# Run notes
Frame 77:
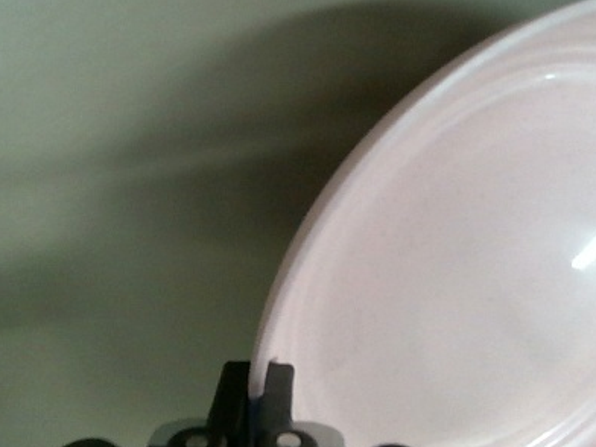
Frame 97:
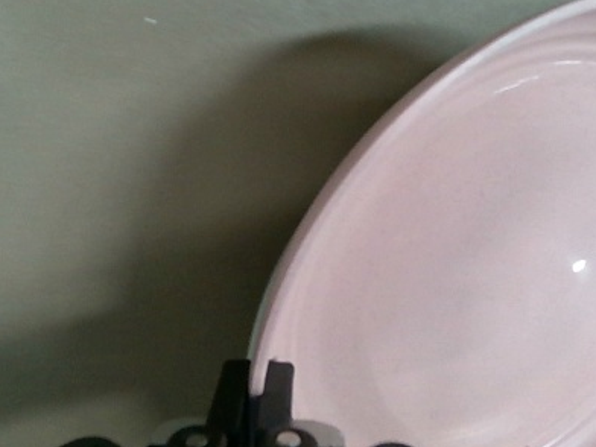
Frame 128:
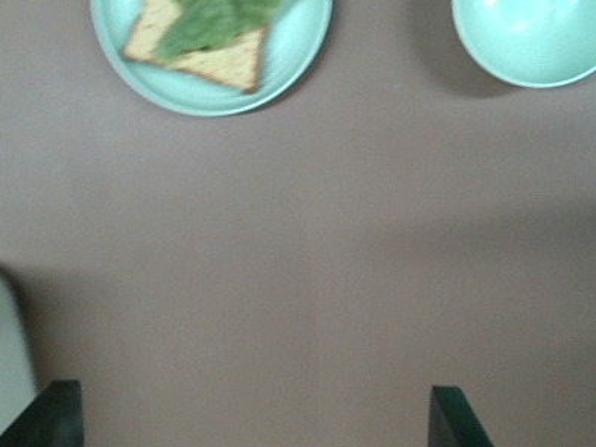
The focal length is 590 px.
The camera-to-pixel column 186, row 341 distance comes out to 0.553 metres.
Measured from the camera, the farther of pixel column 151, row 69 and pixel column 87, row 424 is pixel column 87, row 424.
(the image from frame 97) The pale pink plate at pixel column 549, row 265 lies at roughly 0.208 metres from the camera.
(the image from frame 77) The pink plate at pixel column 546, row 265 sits 0.203 metres from the camera.
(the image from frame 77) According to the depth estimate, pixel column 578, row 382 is 0.229 metres from the camera.
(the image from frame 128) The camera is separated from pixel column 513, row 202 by 0.511 metres.
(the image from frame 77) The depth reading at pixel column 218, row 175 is 0.193 metres.
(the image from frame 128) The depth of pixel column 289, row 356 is 0.549 metres.
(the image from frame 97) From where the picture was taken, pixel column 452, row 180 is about 0.181 metres away.
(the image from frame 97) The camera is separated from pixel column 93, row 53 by 0.163 metres.
